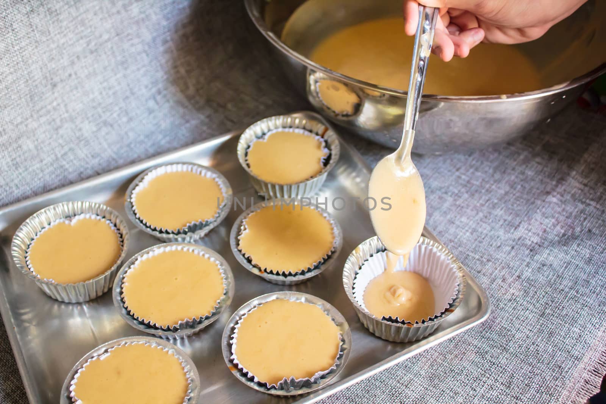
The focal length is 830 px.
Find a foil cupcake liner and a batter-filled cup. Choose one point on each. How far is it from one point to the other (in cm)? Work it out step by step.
Foil cupcake liner: pixel (291, 382), depth ~ 48.0 cm
Batter-filled cup: pixel (280, 349), depth ~ 49.8 cm
Offset across the image ~ 1.7 cm
Depth offset = 49.8 - 48.0 = 1.8 cm
Straight-line distance = sqrt(offset across the image**2 + depth offset**2) = sqrt(1.7**2 + 1.8**2) = 2.5 cm
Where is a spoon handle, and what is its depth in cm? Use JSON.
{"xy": [418, 74], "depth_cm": 47.1}
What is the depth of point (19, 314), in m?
0.528
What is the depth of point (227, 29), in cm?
69.1
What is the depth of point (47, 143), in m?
0.597
